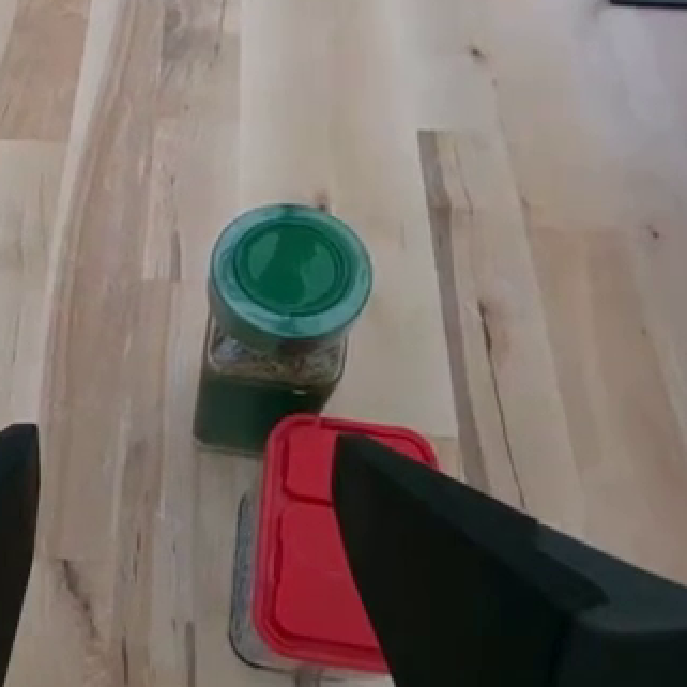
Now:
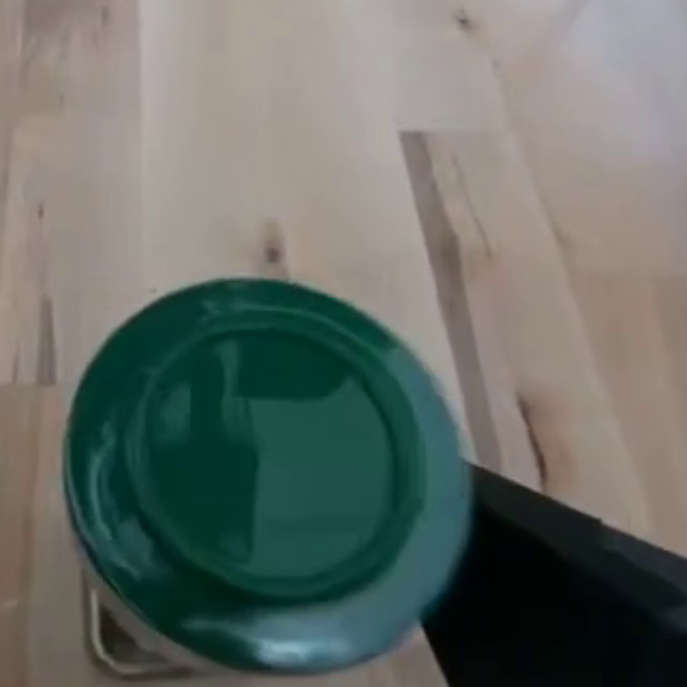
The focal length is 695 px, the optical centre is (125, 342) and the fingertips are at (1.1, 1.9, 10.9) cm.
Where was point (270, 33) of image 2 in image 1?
[332, 62]
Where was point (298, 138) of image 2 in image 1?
[346, 134]
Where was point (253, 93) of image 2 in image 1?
[317, 104]
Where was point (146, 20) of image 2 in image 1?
[245, 54]
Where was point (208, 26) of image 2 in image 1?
[288, 57]
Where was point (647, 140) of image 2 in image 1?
[604, 137]
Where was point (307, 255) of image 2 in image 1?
[345, 209]
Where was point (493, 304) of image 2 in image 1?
[470, 244]
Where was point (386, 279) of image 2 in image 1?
[397, 225]
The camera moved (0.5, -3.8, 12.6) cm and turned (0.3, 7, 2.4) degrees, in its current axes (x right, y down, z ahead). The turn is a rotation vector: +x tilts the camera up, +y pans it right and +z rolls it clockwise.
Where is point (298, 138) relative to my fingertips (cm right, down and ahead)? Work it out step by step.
Match in image 1: (346, 134)
Lens distortion: small
Without the rotation = (346, 134) rotated by (-0.3, -7, -2.4) degrees = (247, 137)
Parallax in x = 247 - 298 = -51 px
Pixels from centre = 247 - 125 = 122 px
Depth = (focal length * move right - pixels from centre * move ahead) / parallax = (695 * 0.5 - 122 * 12.6) / (-51) = (347.5 - 1537.2) / (-51) = -1189.7 / (-51) = 23.3 cm
Right of the camera = (x - centre x) * depth / focal length = (298 - 125) * 23.3 / 695 = 5.8 cm
Down from the camera = (y - centre y) * depth / focal length = (138 - 342) * 23.3 / 695 = -6.8 cm
From the fingertips = (right, down, depth) - fingertips = (5.8, -6.8, 23.3) - (1.1, 1.9, 10.9) = (4.7, -8.7, 12.4) cm
Would the fingertips close on that exact spot? no
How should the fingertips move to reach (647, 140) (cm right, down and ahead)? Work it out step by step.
Match in image 1: (604, 137)
Lens distortion: small
Without the rotation = (604, 137) rotated by (-0.3, -7, -2.4) degrees = (479, 138)
Parallax in x = 479 - 647 = -168 px
Pixels from centre = 479 - 125 = 354 px
Depth = (focal length * move right - pixels from centre * move ahead) / parallax = (695 * 0.5 - 354 * 12.6) / (-168) = (347.5 - 4460.4) / (-168) = -4112.9 / (-168) = 24.5 cm
Right of the camera: about 18.6 cm
Down from the camera: about -7.2 cm
From the fingertips = (right, down, depth) - fingertips = (18.6, -7.2, 24.5) - (1.1, 1.9, 10.9) = (17.5, -9.1, 13.6) cm
Would the fingertips close on that exact spot? no
